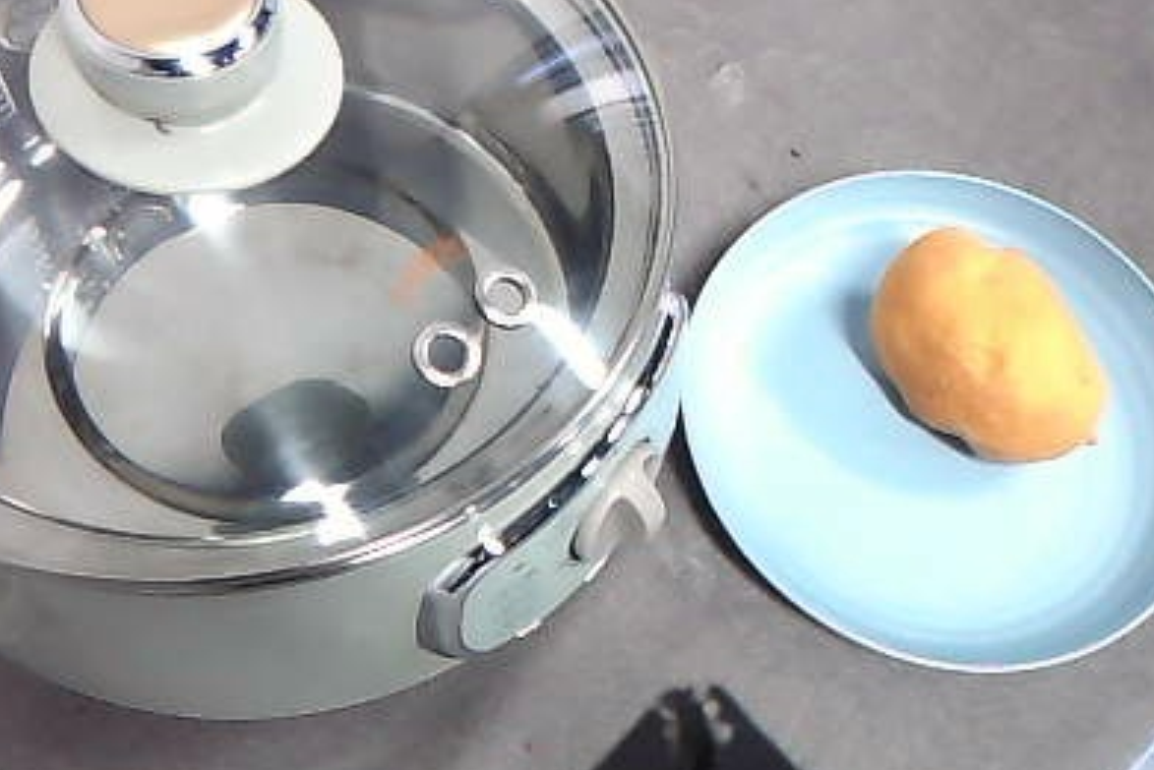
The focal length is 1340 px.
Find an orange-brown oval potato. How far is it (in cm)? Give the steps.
Location: (984, 349)
Edge pixels: (917, 239), (1048, 457)
Apparent size = √((1048 - 917)² + (457 - 239)²) = 254 px
Real size ≈ 9.2 cm
Distance from the camera = focal length · real size / apparent size = 1340 · 9.2 / 254 = 48.5 cm
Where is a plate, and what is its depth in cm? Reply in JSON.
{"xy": [940, 556], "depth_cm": 47.9}
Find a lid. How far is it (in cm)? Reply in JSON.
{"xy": [205, 193], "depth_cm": 31.5}
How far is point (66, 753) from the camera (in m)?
0.421
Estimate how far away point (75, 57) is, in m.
0.302
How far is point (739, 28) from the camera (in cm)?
57.5
